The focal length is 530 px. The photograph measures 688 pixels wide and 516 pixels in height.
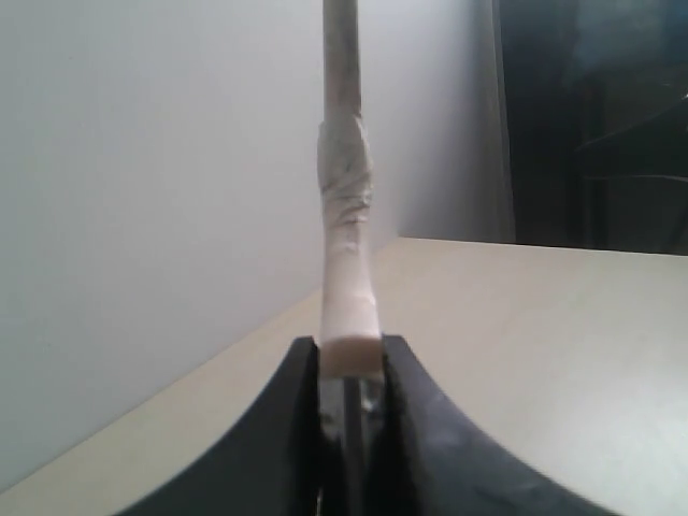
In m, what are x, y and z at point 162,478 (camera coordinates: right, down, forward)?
(-0.174, 0.238, 0.519)

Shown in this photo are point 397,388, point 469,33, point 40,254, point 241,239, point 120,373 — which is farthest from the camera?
point 469,33

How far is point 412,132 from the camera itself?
1.079 m

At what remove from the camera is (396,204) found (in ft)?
3.472

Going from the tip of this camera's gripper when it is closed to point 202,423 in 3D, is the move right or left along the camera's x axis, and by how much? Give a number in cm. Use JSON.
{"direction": "left", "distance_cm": 15.7}

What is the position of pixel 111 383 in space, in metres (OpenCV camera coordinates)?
(-0.267, 0.173, 0.619)

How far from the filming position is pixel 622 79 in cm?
128.4

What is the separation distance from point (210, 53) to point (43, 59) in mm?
201

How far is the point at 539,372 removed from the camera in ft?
1.882

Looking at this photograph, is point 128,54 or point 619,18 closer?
point 128,54

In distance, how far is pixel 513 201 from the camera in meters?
1.469

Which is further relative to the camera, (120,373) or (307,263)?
(307,263)

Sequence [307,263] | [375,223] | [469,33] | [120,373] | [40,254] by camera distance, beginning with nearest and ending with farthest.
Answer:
1. [40,254]
2. [120,373]
3. [307,263]
4. [375,223]
5. [469,33]

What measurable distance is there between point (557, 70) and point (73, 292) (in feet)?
3.963

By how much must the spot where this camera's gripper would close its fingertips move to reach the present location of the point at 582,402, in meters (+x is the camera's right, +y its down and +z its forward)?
(0.231, 0.132, 0.398)

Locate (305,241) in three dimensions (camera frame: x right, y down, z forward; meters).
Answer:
(-0.058, 0.012, 0.846)

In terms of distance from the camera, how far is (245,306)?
763 mm

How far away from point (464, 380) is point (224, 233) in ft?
1.190

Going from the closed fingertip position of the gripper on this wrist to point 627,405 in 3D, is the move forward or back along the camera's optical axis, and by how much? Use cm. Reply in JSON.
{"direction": "forward", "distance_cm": 38.3}

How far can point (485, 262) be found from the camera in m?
0.885

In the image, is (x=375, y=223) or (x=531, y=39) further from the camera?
(x=531, y=39)

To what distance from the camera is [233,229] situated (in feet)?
2.399

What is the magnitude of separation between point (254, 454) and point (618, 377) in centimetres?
56.8

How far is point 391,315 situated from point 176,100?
1.332 feet

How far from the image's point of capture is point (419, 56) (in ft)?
3.536

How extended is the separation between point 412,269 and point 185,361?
0.408m

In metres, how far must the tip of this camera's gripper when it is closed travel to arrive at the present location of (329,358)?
0.028
